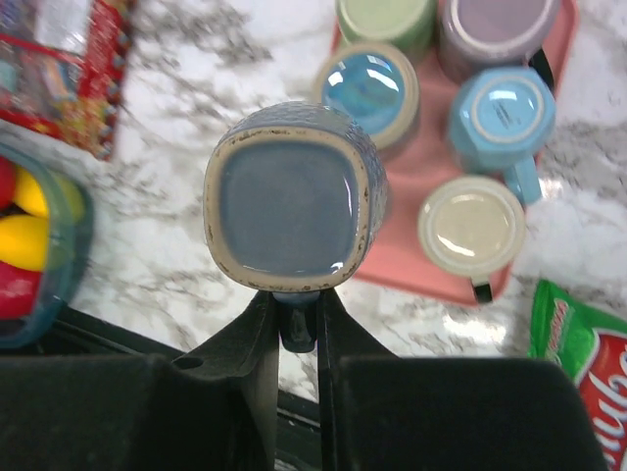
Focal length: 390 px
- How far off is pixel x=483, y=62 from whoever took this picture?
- 298 mm.
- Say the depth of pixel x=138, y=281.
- 513 mm.
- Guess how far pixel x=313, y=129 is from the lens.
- 91 mm.
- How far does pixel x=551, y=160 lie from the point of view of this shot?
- 364 mm.
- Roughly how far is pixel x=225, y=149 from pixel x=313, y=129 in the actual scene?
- 21 mm.
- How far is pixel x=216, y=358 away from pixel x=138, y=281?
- 490 mm.
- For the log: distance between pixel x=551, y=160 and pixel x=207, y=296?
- 410 mm.
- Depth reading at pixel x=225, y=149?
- 91 mm.
